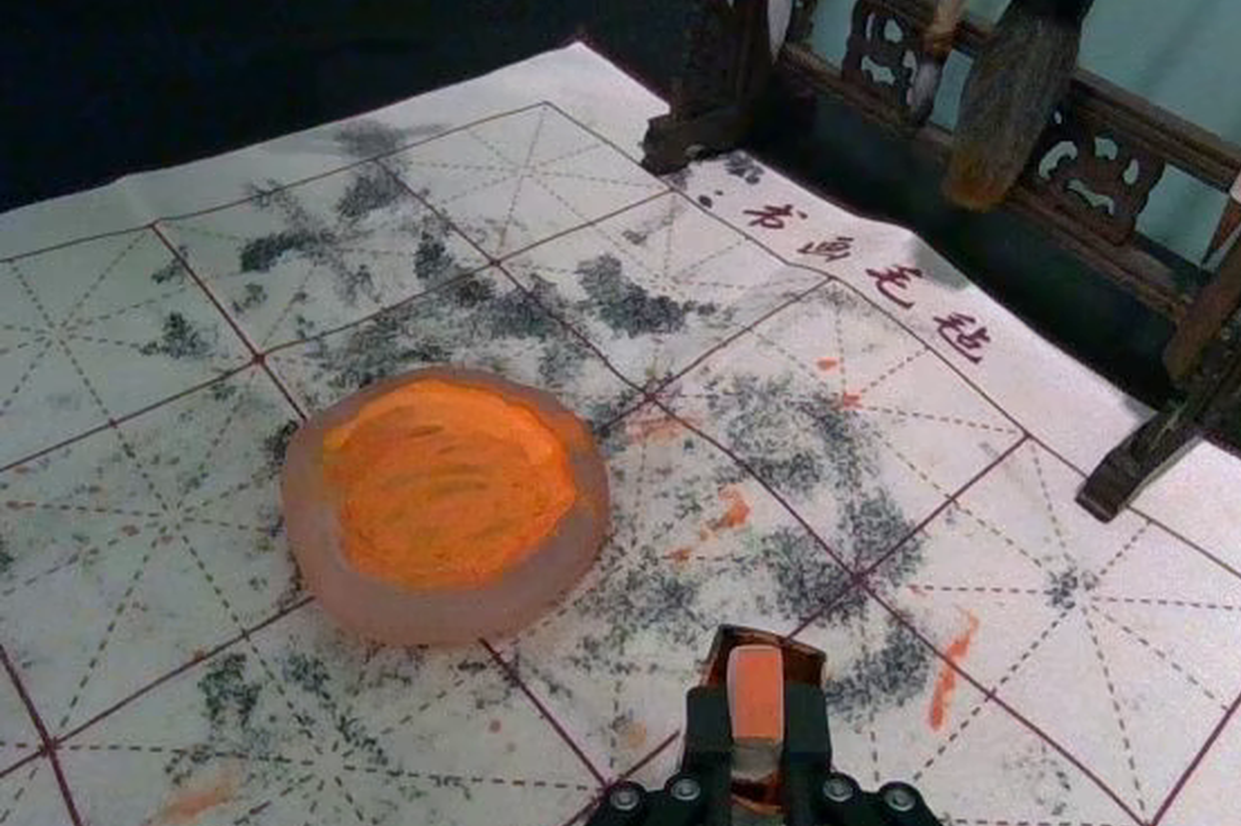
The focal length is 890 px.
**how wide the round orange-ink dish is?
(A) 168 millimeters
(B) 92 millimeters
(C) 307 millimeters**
(B)

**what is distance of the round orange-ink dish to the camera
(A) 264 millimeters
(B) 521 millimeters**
(A)

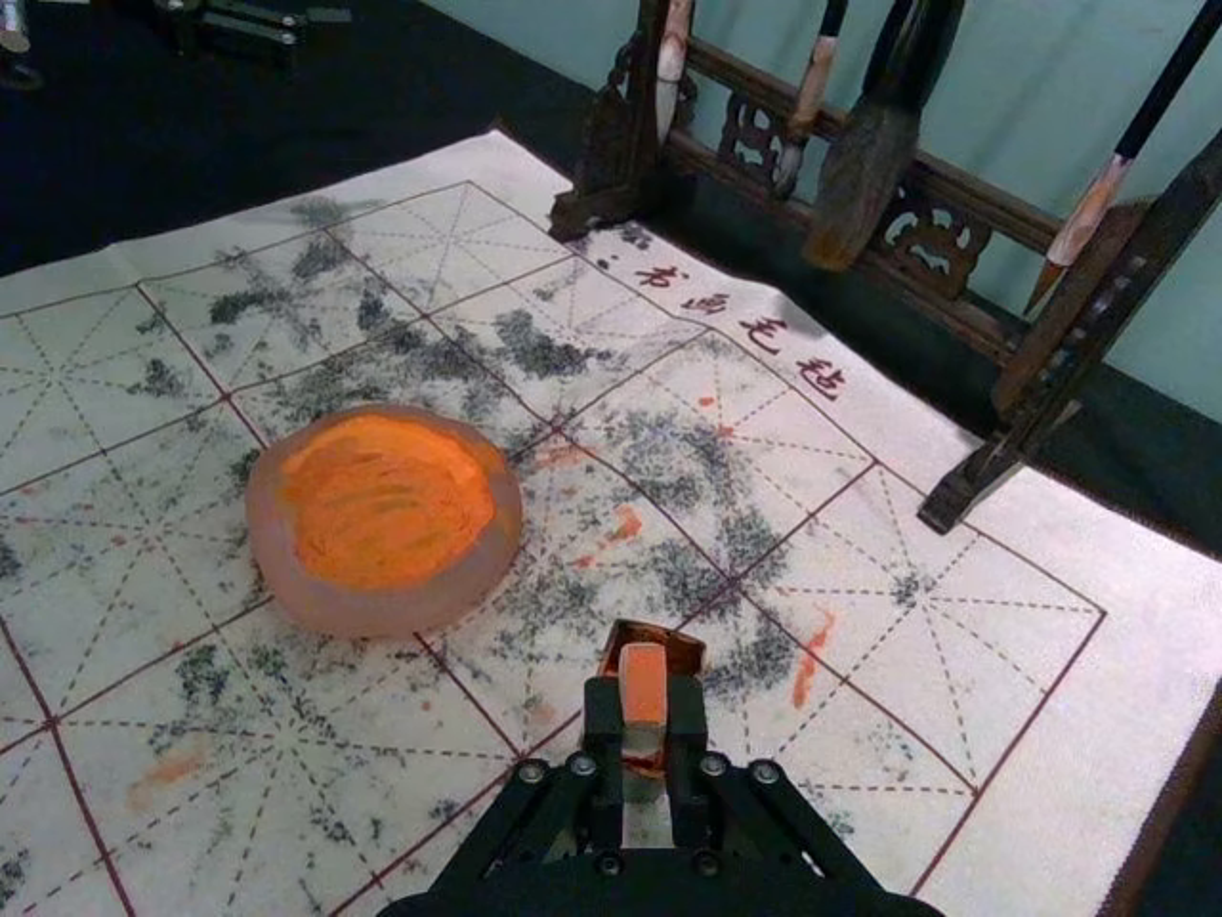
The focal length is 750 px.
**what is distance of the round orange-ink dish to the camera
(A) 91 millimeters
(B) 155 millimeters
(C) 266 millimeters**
(C)

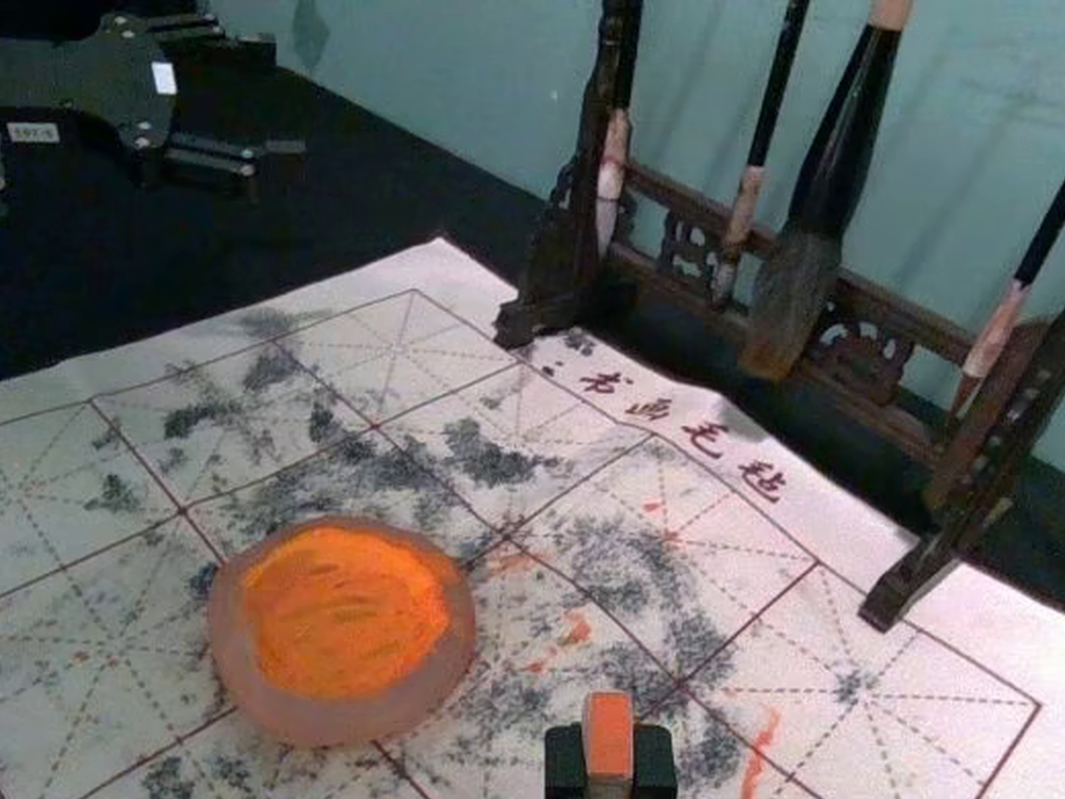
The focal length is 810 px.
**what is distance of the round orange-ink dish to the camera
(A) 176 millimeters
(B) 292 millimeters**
(B)

